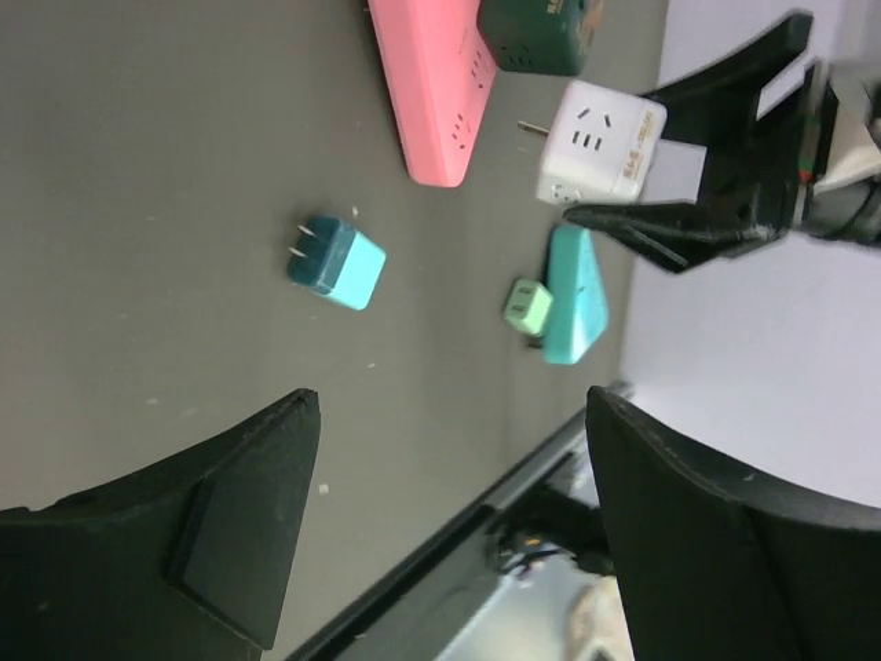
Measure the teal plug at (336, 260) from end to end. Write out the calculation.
Physical size ~ 5.0 cm
Edges: (297, 243), (377, 278)
Apparent size = sqrt((377 - 297)**2 + (278 - 243)**2) = 87 px
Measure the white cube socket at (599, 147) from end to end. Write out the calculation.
Physical size ~ 6.2 cm
Edges: (581, 203), (618, 92)
Apparent size = sqrt((618 - 581)**2 + (203 - 92)**2) = 117 px
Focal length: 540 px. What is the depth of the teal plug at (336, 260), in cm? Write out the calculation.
Depth = focal length * physical size / apparent size = 540 * 5.0 / 87 = 31.0 cm
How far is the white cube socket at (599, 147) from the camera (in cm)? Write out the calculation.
Depth = focal length * physical size / apparent size = 540 * 6.2 / 117 = 28.6 cm
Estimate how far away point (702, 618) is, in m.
0.076
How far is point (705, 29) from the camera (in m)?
0.664
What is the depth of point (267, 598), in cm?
10.9
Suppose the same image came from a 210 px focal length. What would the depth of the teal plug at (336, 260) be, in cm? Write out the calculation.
Depth = focal length * physical size / apparent size = 210 * 5.0 / 87 = 12.1 cm
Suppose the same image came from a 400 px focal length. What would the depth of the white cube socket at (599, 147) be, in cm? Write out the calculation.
Depth = focal length * physical size / apparent size = 400 * 6.2 / 117 = 21.2 cm
